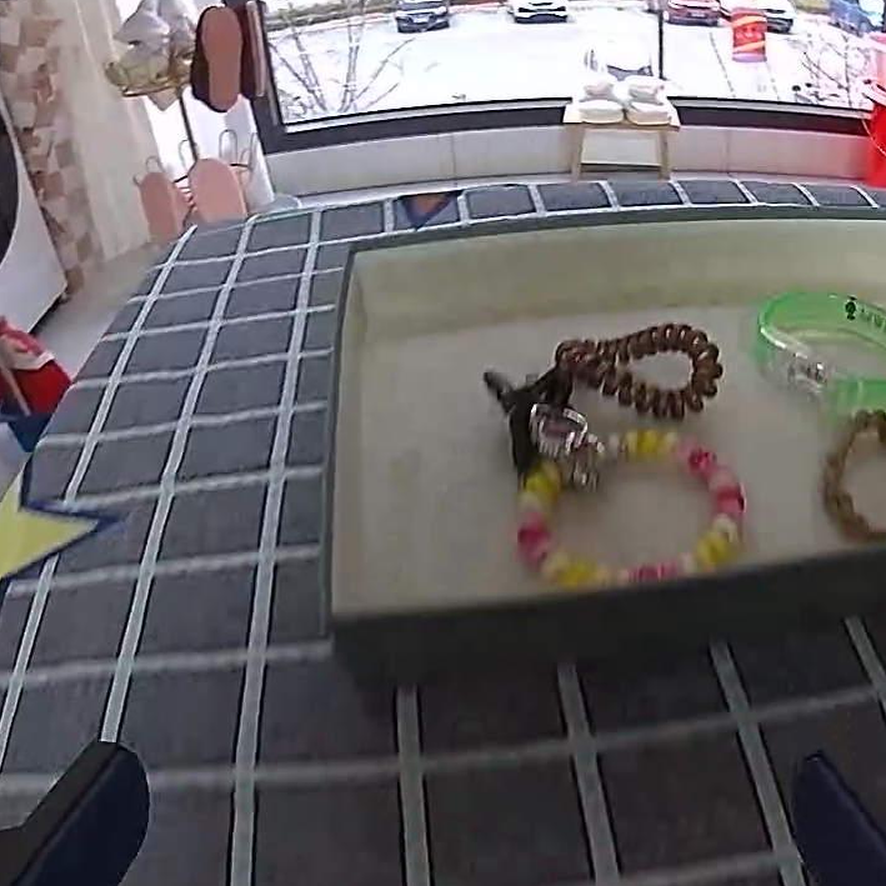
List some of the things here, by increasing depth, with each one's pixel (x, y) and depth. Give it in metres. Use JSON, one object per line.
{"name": "pink and yellow bracelet", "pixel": [545, 481], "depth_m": 0.237}
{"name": "brown beaded bracelet", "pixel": [596, 364], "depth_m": 0.263}

